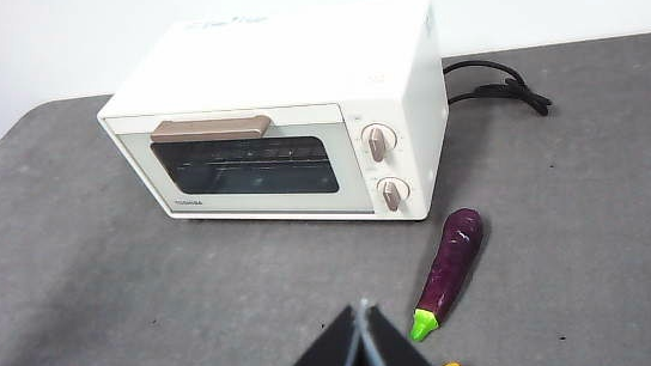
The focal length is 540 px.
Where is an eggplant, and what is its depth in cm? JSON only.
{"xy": [463, 227], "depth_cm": 59.1}
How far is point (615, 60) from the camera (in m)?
0.80
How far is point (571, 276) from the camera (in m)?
0.57
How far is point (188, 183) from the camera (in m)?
0.70
